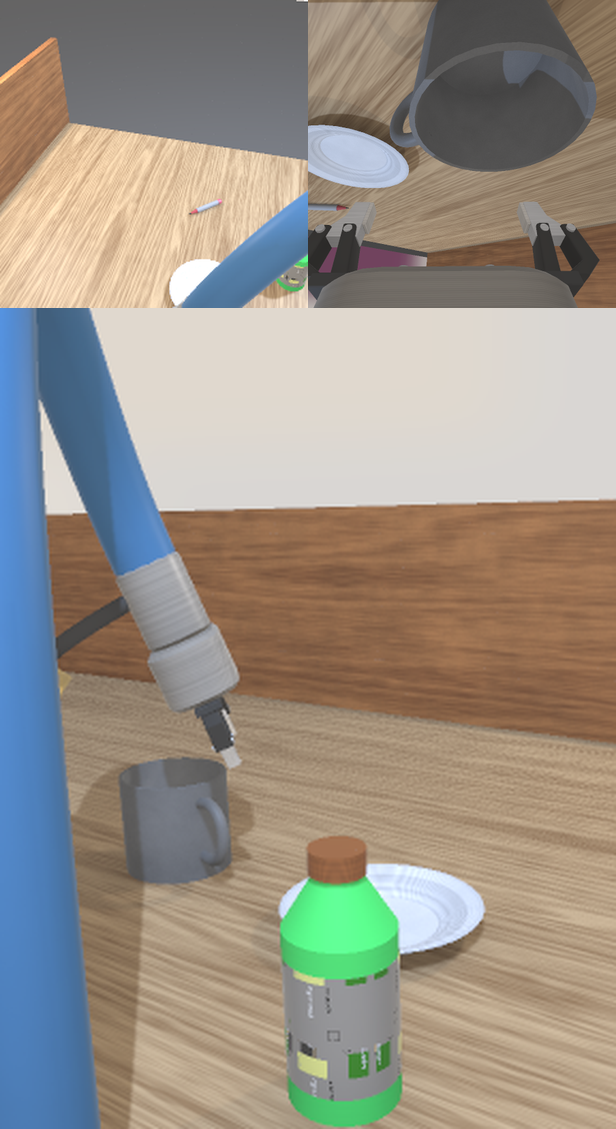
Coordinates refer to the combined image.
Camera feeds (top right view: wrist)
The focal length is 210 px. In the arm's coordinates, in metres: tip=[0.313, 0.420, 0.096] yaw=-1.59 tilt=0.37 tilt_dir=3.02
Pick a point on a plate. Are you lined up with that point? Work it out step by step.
Plate: pixel (346, 156)
Going straight down, the gripper lands at: (452, 99)
Gap right in the image ≈ -0.140 m
Gap up in the image ≈ -0.103 m
Image right, in the arm's axes = (cos(yaw), sin(yaw)) = (cos(-1.59), sin(-1.59)) = (-0.019, -1.000)
Image up, in the arm's axes = (-sin(yaw), cos(yaw)) = (1.000, -0.019)
Move = gap right × image right + gap up × image up = -0.140 × (-0.019, -1.000) + (-0.103) × (1.000, -0.019) = (-0.100, 0.142) m
New position = tip + move = (0.313, 0.420) + (-0.100, 0.142) = (0.213, 0.562) m
Length of the move = √((-0.100)² + 0.142²) = 0.174 m
Lined up (within 0.02 m)? 0.174 ≥ 0.02, so no
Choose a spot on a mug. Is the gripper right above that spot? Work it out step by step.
Mug: pixel (495, 88)
Going straight down, the gripper lands at: (452, 99)
Gap right in the image ≈ 0.038 m
Gap up in the image ≈ 0.018 m
Image right, in the arm's axes = (cos(yaw), sin(yaw)) = (cos(-1.59), sin(-1.59)) = (-0.019, -1.000)
Image up, in the arm's axes = (-sin(yaw), cos(yaw)) = (1.000, -0.019)
Move = gap right × image right + gap up × image up = 0.038 × (-0.019, -1.000) + 0.018 × (1.000, -0.019) = (0.017, -0.038) m
New position = tip + move = (0.313, 0.420) + (0.017, -0.038) = (0.330, 0.382) m
Length of the move = √(0.017² + (-0.038)²) = 0.042 m
Lined up (within 0.02 m)? 0.042 ≥ 0.02, so no
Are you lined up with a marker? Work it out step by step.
Marker: pixel (323, 207)
Going straight down, the gripper lands at: (452, 99)
Gap right in the image ≈ -0.263 m
Gap up in the image ≈ -0.297 m
Image right, in the arm's axes = (cos(yaw), sin(yaw)) = (cos(-1.59), sin(-1.59)) = (-0.019, -1.000)
Image up, in the arm's axes = (-sin(yaw), cos(yaw)) = (1.000, -0.019)
Move = gap right × image right + gap up × image up = -0.263 × (-0.019, -1.000) + (-0.297) × (1.000, -0.019) = (-0.292, 0.269) m
New position = tip + move = (0.313, 0.420) + (-0.292, 0.269) = (0.021, 0.689) m
Length of the move = √((-0.292)² + 0.269²) = 0.397 m
Lined up (within 0.02 m)? 0.397 ≥ 0.02, so no
